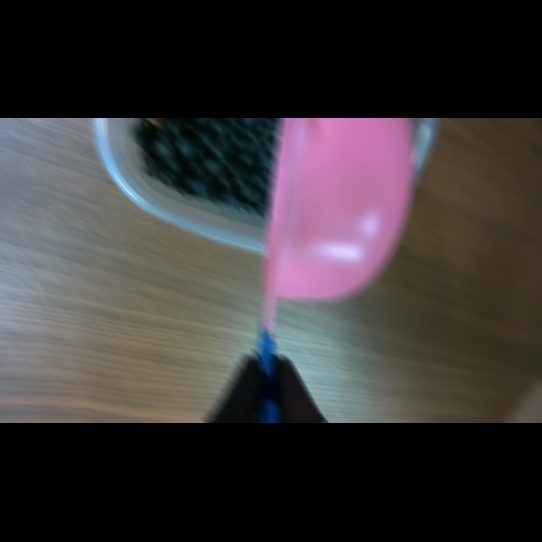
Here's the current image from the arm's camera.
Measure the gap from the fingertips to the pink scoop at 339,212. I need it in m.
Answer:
Approximately 0.058 metres.
